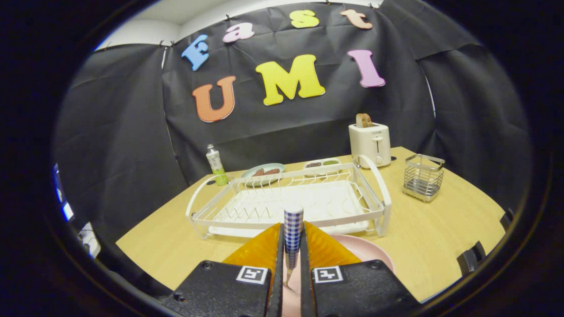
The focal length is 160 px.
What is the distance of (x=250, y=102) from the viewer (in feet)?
2.788

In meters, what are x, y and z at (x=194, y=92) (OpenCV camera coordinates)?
(-0.589, -0.501, 0.858)

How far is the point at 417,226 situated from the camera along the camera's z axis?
19.6cm

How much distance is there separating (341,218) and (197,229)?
1.053 ft

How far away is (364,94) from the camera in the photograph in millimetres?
765

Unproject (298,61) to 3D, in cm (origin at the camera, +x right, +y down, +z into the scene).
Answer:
(8.5, -64.6, 76.7)

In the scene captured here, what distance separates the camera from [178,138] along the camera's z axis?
0.926m

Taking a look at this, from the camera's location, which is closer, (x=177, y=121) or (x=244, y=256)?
(x=244, y=256)

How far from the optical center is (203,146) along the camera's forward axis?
933 millimetres

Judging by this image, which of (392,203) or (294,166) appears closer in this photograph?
(392,203)

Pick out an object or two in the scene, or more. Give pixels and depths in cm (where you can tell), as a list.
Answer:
- pink plate (369, 251)
- spoon (292, 232): 10.5 cm
- dish rack (289, 202)
- wooden table (444, 227)
- basket (423, 176): 34.6 cm

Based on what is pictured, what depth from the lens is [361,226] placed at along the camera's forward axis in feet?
0.821

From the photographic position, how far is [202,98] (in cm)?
86.5

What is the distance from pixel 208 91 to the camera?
85.2 cm

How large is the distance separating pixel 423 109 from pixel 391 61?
428 mm

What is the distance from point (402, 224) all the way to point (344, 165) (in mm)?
271

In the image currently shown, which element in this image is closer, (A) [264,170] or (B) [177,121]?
(A) [264,170]

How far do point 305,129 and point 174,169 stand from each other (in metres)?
0.926
